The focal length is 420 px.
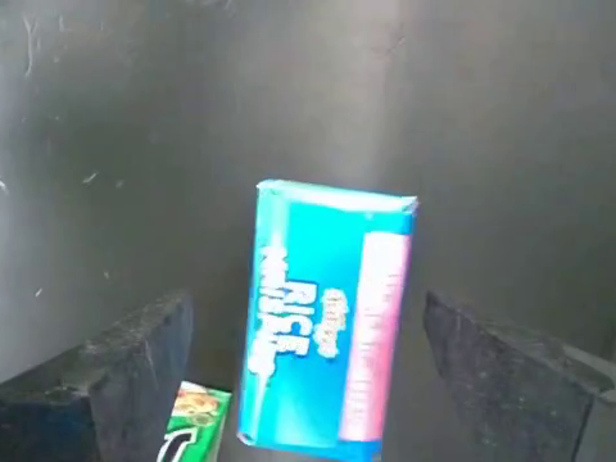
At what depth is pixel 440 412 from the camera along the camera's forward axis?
241mm

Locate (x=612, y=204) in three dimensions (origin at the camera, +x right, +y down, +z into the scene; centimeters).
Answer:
(16.2, -1.4, 23.5)

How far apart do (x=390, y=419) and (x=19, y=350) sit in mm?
227

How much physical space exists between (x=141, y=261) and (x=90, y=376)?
189 mm

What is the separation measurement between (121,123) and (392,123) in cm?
15.4

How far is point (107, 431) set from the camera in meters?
0.06

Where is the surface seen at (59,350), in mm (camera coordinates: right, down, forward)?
(-151, 73, 239)

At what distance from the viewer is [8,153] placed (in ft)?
0.76

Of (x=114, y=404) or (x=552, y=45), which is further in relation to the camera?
(x=552, y=45)

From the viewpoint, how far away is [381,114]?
0.23m

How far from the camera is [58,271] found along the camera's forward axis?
9.29 inches

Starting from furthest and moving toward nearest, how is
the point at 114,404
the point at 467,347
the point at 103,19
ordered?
1. the point at 103,19
2. the point at 467,347
3. the point at 114,404

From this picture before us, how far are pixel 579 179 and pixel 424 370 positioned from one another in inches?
5.23

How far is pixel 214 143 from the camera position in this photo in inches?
9.16

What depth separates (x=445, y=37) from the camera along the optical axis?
230 millimetres

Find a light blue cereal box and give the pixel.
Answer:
(326, 320)

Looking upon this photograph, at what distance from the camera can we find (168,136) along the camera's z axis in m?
0.23

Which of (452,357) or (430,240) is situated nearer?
(452,357)
